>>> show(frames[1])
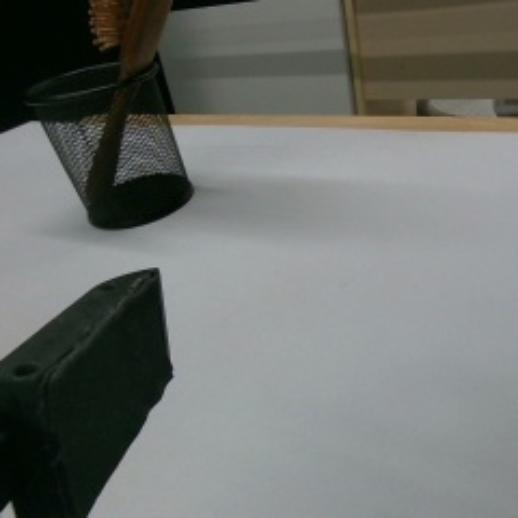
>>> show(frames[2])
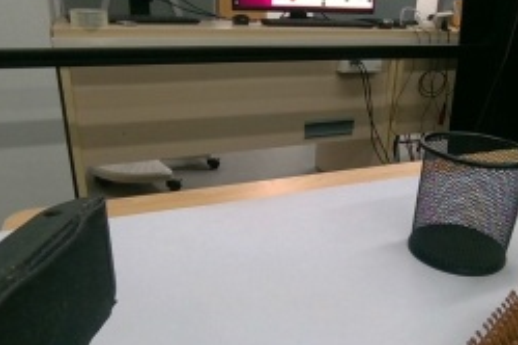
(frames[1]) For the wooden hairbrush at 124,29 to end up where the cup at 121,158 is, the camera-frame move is 14 millimetres to the left, 72 millimetres down and 30 millimetres forward.
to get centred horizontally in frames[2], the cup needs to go left.
